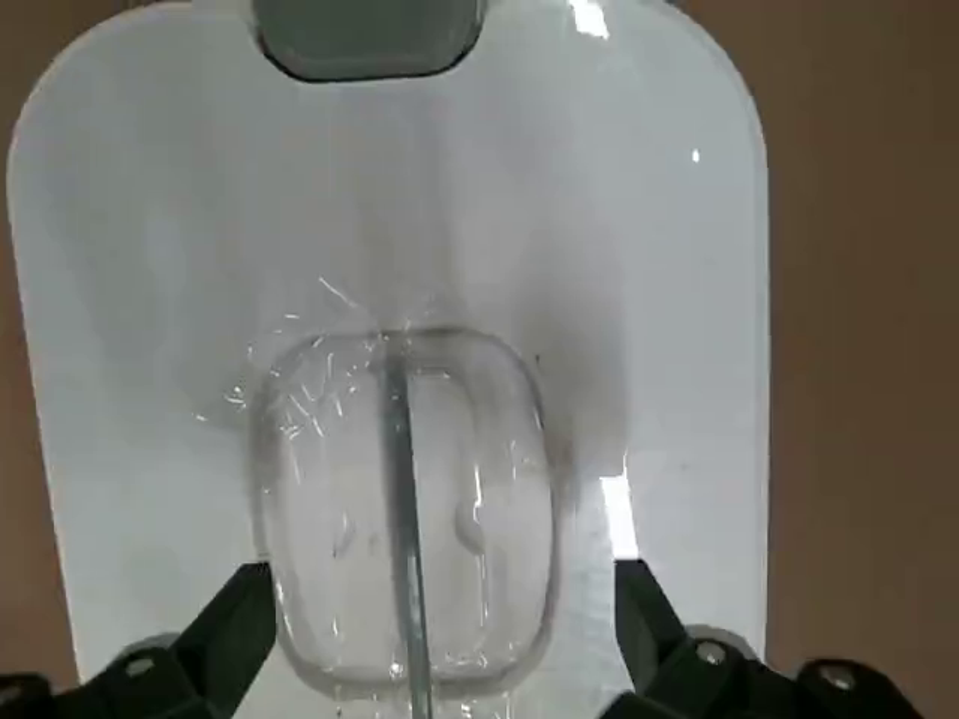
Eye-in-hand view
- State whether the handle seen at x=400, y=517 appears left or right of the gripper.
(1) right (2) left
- (2)
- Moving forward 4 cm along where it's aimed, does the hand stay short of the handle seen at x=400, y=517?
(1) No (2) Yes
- (1)
